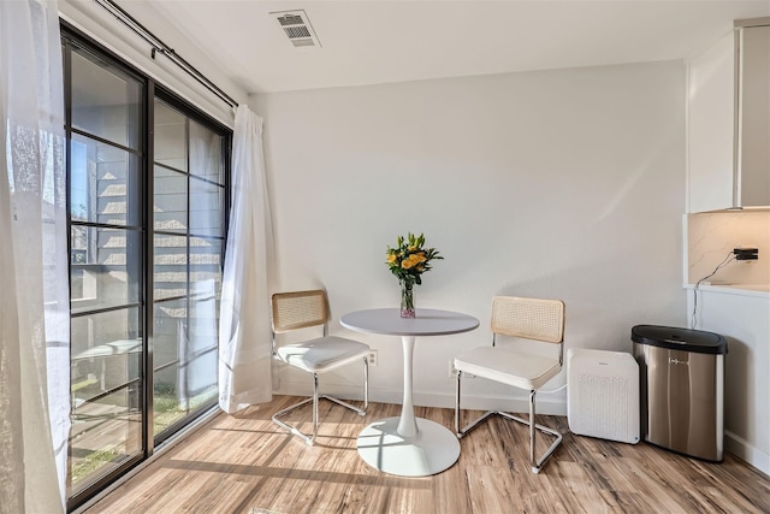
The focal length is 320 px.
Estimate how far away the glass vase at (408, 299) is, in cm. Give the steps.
Endpoints: (407, 281), (407, 318)
True size ≈ 22.8 cm
Size in pixels = 318 - 281 = 37 px
Depth = focal length · true size / size in pixels = 320 · 22.8 / 37 = 197.2 cm
